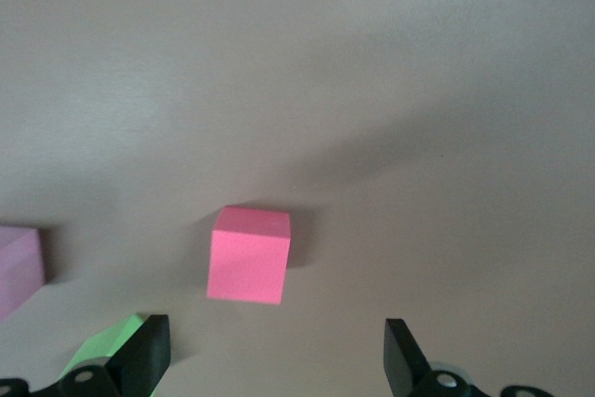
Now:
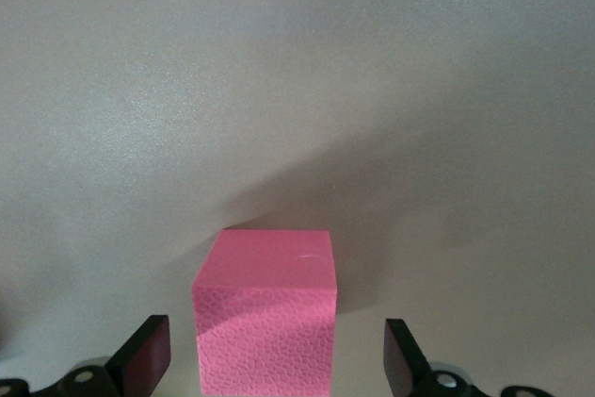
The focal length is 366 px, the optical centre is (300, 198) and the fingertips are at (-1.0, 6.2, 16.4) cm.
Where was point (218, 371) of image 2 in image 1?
[221, 280]
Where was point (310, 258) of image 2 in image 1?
[277, 225]
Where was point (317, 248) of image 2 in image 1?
[281, 221]
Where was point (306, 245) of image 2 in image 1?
[275, 219]
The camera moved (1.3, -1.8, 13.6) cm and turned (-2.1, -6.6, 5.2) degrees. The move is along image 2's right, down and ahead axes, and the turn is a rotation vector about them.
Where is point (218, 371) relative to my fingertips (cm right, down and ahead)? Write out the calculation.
Match in image 1: (221, 280)
Lens distortion: small
With the camera's turn undone = (221, 280) rotated by (2.1, 6.6, -5.2) degrees = (272, 270)
Parallax in y = 270 − 371 = -101 px
Pixels from centre = 270 − 198 = 72 px
Depth = (focal length × move down − pixels from centre × move ahead) / parallax = (366 × (-1.8) − 72 × 13.6) / (-101) = (-658.8 − 979.2) / (-101) = -1638 / (-101) = 16.2 cm
Right of the camera = (x − centre x) × depth / focal length = (218 − 300) × 16.2 / 366 = -3.6 cm
Down from the camera = (y − centre y) × depth / focal length = (371 − 198) × 16.2 / 366 = 7.7 cm
From the fingertips = (right, down, depth) − fingertips = (-3.6, 7.7, 16.2) − (-1.0, 6.2, 16.4) = (-2.6, 1.5, -0.2) cm
Between the fingers? maybe
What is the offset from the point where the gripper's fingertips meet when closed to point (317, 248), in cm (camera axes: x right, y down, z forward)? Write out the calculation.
Match in image 1: (281, 221)
Lens distortion: small
With the camera's turn undone = (281, 221) rotated by (2.1, 6.6, -5.2) degrees = (325, 207)
Parallax in y = 207 − 248 = -41 px
Pixels from centre = 207 − 198 = 9 px
Depth = (focal length × move down − pixels from centre × move ahead) / parallax = (366 × (-1.8) − 9 × 13.6) / (-41) = (-658.8 − 122.4) / (-41) = -781.2 / (-41) = 19.1 cm
Right of the camera = (x − centre x) × depth / focal length = (317 − 300) × 19.1 / 366 = 0.9 cm
Down from the camera = (y − centre y) × depth / focal length = (248 − 198) × 19.1 / 366 = 2.6 cm
From the fingertips = (right, down, depth) − fingertips = (0.9, 2.6, 19.1) − (-1.0, 6.2, 16.4) = (1.9, -3.6, 2.7) cm
Between the fingers? no
